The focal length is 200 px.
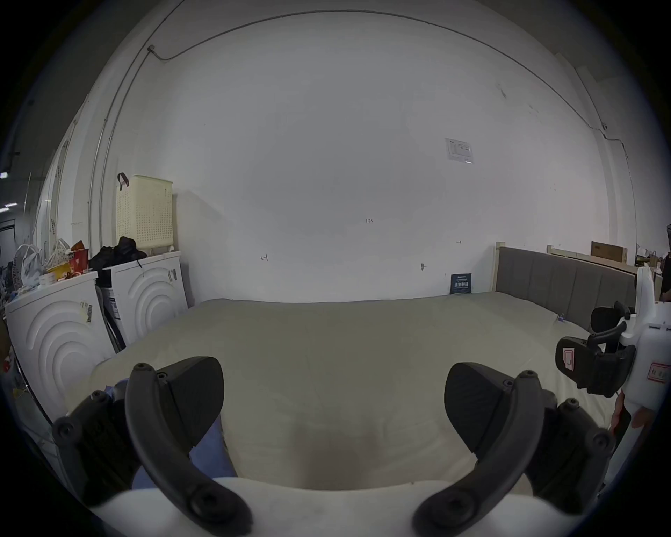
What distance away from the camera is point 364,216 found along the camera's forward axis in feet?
3.666

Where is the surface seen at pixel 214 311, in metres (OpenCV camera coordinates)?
(-0.678, 0.234, 0.960)

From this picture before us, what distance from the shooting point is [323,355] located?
2.009 ft

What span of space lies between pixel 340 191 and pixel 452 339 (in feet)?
3.090

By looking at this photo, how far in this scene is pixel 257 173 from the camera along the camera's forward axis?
1.068 metres

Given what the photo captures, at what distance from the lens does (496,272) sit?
1.093 metres

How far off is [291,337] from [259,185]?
2.956ft

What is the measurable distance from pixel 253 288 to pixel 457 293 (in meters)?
1.334

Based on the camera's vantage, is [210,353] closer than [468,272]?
Yes

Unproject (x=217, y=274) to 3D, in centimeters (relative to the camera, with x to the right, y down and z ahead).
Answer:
(-79.7, 3.5, 118.3)

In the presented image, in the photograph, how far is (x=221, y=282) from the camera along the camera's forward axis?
46.94 inches

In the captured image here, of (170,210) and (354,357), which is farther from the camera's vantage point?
(170,210)

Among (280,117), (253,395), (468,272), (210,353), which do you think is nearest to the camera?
(253,395)

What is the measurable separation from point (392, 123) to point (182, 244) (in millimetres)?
1650

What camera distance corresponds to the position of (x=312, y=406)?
1.287 feet

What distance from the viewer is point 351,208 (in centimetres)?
110.9

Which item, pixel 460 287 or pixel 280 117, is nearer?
pixel 280 117

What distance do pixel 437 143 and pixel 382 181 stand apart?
1.648ft

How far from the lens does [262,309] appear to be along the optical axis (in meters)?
1.027

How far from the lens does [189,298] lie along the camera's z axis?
121.5cm

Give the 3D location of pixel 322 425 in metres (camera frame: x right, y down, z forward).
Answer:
(-0.030, 0.331, 0.334)

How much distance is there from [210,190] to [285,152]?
22.12 inches

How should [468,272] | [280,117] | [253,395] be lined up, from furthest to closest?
[468,272] → [280,117] → [253,395]
